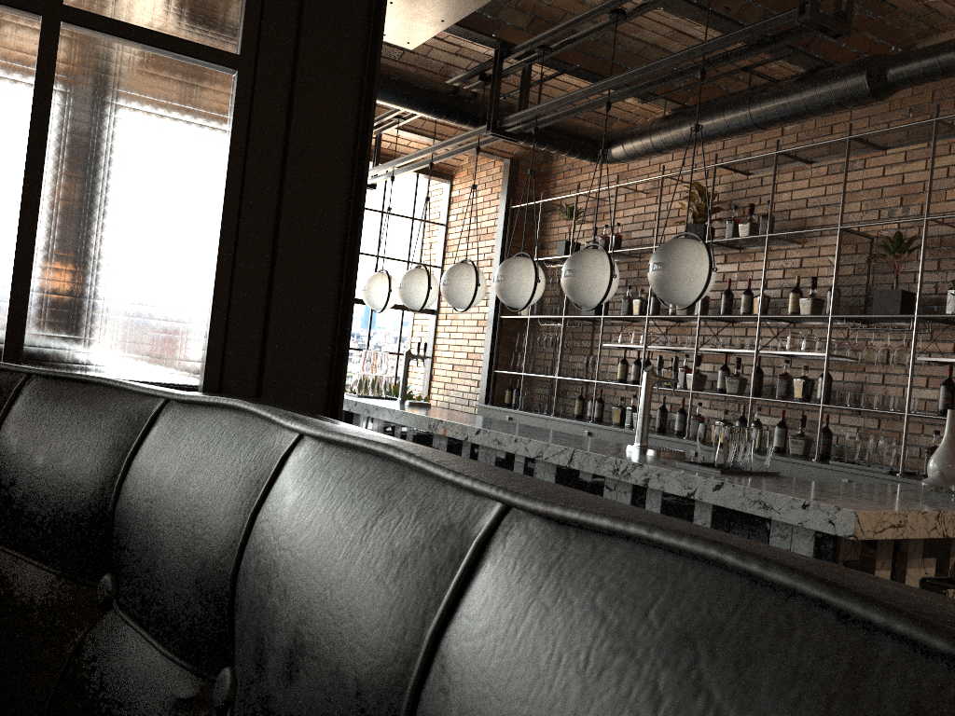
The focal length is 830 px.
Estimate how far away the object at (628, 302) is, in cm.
718.7
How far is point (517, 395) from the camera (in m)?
8.415
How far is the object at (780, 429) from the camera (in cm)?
571.2
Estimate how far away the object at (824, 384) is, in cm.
546.2
